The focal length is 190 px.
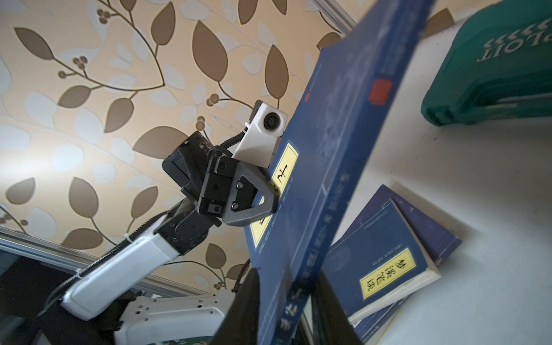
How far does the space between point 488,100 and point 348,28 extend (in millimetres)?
510

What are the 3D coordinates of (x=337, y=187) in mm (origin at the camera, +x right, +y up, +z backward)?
(23, -7, -76)

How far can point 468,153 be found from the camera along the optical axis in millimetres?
295

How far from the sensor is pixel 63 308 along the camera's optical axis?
278mm

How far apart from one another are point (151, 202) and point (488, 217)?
77.1cm

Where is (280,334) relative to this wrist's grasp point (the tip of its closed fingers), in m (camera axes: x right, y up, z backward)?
(-0.001, -0.015, 0.013)

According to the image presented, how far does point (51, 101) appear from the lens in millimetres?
503

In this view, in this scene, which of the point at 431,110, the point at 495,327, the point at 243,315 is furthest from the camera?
the point at 431,110

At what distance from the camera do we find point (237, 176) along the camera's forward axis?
0.734 ft

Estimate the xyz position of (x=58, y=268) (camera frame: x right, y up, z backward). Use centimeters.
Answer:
(-69.2, -28.7, -60.0)

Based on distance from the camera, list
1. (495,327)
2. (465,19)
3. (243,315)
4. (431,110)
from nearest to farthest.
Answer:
1. (243,315)
2. (495,327)
3. (431,110)
4. (465,19)

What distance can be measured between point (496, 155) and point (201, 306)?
533mm

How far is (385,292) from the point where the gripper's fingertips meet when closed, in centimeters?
23.3

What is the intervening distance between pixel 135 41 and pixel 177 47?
0.103 metres

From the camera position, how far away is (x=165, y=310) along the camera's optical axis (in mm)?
356

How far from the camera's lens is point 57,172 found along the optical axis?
1.758 ft

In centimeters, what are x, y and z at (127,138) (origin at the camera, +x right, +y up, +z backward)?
(-44.7, 8.4, -56.3)

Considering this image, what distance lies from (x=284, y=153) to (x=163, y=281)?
29.48 inches

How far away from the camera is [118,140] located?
0.559 m

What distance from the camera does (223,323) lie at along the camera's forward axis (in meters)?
0.062

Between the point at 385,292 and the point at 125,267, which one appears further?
the point at 125,267

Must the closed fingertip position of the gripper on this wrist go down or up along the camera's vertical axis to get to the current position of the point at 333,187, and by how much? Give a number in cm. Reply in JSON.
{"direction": "up", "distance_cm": 4.4}

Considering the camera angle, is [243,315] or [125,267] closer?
[243,315]

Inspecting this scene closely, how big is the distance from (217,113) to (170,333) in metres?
0.515

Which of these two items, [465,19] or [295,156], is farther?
[465,19]

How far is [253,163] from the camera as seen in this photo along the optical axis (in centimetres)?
25.8

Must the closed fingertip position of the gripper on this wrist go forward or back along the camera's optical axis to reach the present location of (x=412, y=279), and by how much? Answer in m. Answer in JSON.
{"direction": "forward", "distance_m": 0.139}
